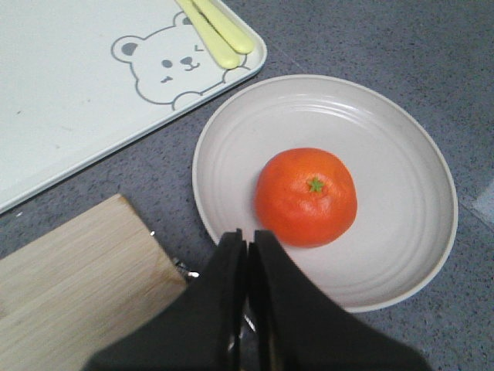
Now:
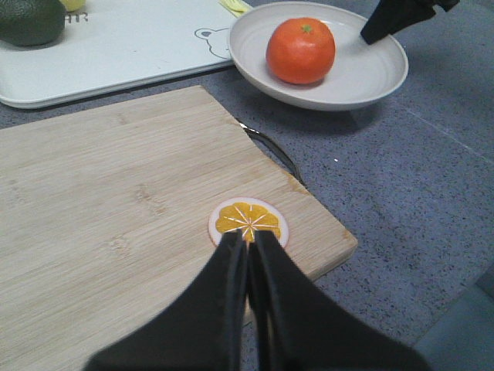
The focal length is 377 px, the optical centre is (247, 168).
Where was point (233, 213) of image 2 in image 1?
out of view
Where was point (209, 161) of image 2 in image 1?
out of view
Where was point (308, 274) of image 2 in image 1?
out of view
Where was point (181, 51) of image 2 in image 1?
[92, 98]
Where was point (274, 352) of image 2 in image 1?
on the gripper
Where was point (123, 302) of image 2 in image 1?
out of view
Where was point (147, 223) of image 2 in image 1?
out of view
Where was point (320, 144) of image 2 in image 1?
hidden
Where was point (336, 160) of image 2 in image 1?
hidden
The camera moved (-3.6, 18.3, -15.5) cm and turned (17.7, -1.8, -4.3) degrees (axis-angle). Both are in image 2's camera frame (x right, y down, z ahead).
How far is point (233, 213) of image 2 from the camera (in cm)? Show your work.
Match in image 1: out of view, so can't triangulate
Depth ≈ 28.0 cm
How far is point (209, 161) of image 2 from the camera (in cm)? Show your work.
Match in image 1: out of view, so can't triangulate
Depth ≈ 32.4 cm
